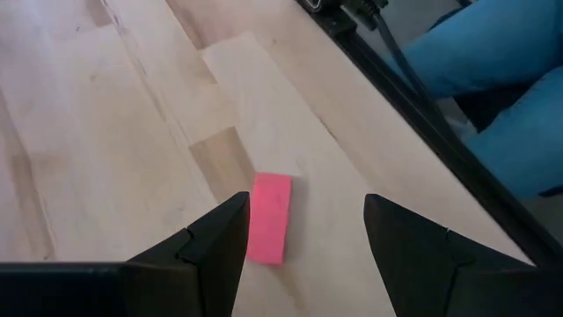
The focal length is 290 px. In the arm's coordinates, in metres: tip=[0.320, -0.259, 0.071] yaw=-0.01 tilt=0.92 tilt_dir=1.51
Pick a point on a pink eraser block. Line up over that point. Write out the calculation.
Pink eraser block: pixel (273, 184)
Where the gripper would land: (296, 248)
Gap right in the image ≈ -0.013 m
Gap up in the image ≈ 0.035 m
Image right, in the arm's axes = (cos(yaw), sin(yaw)) = (cos(-0.01), sin(-0.01)) = (1.000, -0.010)
Image up, in the arm's axes = (-sin(yaw), cos(yaw)) = (0.010, 1.000)
Move = gap right × image right + gap up × image up = -0.013 × (1.000, -0.010) + 0.035 × (0.010, 1.000) = (-0.013, 0.035) m
Goal = tip + move = (0.320, -0.259) + (-0.013, 0.035) = (0.307, -0.224) m
Distance to move = √((-0.013)² + 0.035²) = 0.037 m
Lined up to begin with (within 0.02 m)? 0.037 ≥ 0.02, so no
